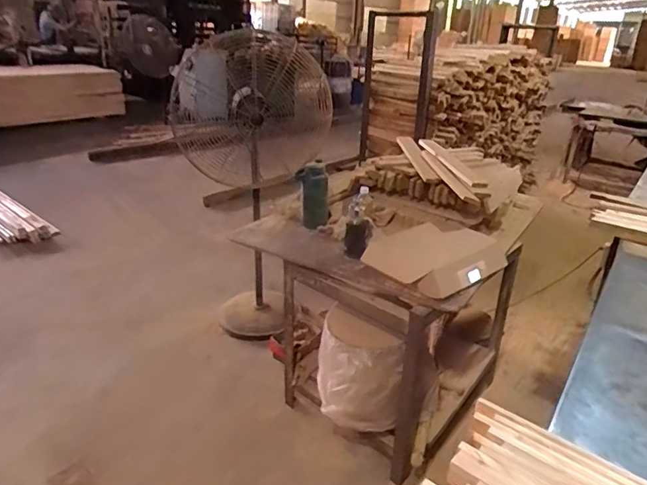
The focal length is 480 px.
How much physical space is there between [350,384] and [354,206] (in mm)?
584

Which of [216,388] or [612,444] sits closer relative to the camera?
[612,444]

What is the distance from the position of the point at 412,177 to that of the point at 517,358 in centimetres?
127.2

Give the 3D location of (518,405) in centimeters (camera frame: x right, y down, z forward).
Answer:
(95.1, 79.1, 228.1)

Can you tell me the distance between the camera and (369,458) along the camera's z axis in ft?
6.150

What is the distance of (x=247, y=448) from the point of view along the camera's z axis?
199.8cm

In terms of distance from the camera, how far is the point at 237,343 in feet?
8.868

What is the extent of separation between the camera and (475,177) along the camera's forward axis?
78.26 inches

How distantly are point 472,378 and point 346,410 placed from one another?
0.684 metres

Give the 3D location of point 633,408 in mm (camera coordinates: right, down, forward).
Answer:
(724, 388, 1085)

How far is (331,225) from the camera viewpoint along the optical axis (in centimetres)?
190.6

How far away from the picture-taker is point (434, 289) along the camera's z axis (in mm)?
1427

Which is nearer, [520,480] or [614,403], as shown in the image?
[520,480]

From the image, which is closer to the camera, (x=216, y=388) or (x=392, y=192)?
(x=392, y=192)

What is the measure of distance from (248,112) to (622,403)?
1.748 metres

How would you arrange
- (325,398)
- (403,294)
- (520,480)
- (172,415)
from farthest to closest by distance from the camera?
(172,415) → (325,398) → (403,294) → (520,480)

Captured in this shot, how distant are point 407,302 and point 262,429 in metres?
0.984

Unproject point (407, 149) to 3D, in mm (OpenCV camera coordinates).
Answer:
(393, -434, 2192)

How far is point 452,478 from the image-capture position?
2.678ft

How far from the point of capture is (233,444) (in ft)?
6.633

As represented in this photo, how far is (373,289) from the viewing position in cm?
158.4

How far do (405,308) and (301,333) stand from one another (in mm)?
758

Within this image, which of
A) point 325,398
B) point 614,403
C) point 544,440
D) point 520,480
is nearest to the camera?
point 520,480
